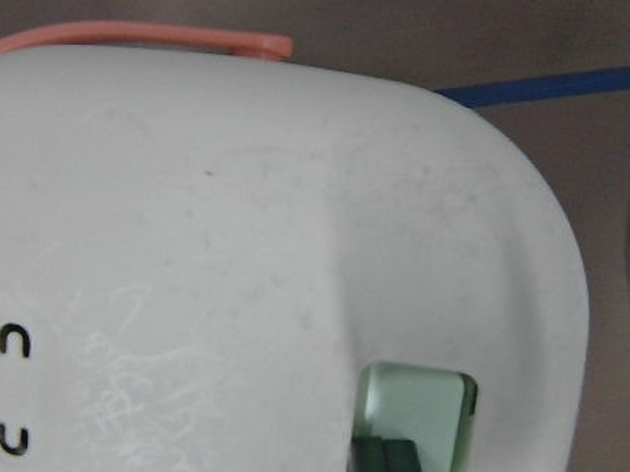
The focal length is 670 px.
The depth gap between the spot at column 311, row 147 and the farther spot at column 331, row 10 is 0.17 m.
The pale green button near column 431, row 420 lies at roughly 0.15 m from the camera.
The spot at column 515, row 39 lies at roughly 0.30 m from the camera.
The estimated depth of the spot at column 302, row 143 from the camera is 0.15 m.
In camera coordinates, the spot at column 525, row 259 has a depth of 0.15 m.
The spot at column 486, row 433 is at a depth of 0.15 m.
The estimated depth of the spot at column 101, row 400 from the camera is 0.16 m.
